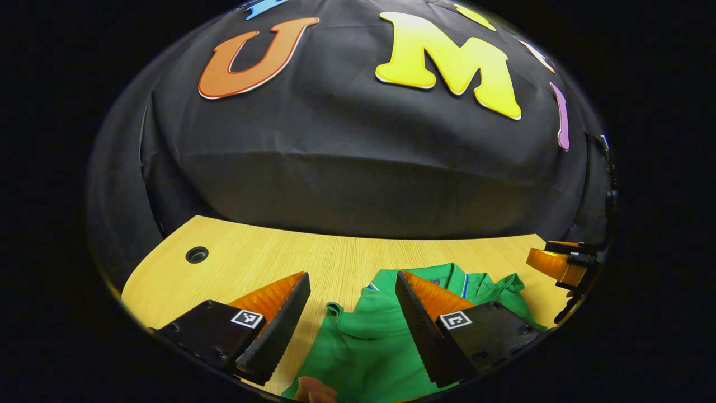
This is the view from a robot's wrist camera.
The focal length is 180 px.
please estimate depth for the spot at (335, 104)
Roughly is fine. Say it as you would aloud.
two hundred thirty-eight millimetres
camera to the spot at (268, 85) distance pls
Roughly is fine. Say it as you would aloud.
two hundred twenty-one millimetres
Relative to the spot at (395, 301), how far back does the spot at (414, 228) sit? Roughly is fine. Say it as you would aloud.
one hundred forty-nine millimetres
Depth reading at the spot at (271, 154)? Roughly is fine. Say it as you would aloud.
two hundred seventy-two millimetres
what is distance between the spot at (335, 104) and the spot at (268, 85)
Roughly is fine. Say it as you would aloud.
one hundred forty-one millimetres
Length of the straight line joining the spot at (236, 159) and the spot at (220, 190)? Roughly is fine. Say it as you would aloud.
ninety-seven millimetres
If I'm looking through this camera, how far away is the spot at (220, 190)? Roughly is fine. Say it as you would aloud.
three hundred seven millimetres
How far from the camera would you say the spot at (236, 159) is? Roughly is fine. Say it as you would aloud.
two hundred seventy-five millimetres
